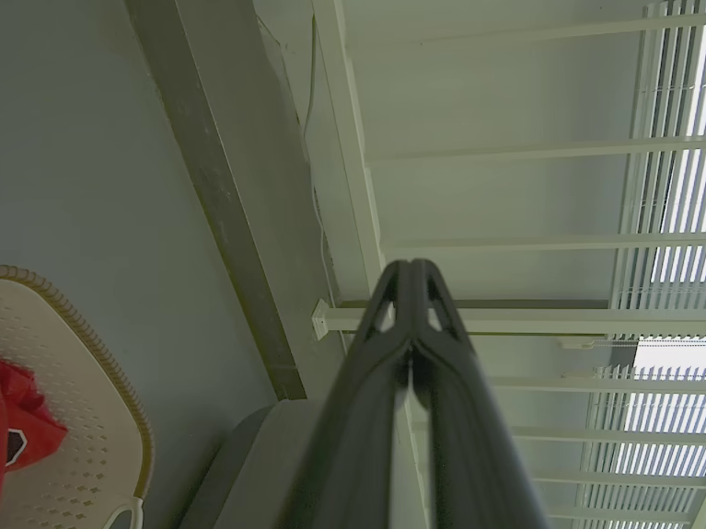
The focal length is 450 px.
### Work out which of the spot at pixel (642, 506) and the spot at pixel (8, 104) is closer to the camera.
spot at pixel (8, 104)

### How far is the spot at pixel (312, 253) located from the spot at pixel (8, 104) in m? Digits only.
0.635

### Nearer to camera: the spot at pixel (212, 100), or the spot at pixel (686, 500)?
spot at pixel (212, 100)

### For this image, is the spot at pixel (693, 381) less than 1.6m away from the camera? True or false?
True

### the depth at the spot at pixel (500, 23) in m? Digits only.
0.810

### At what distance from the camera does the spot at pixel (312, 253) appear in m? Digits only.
1.024

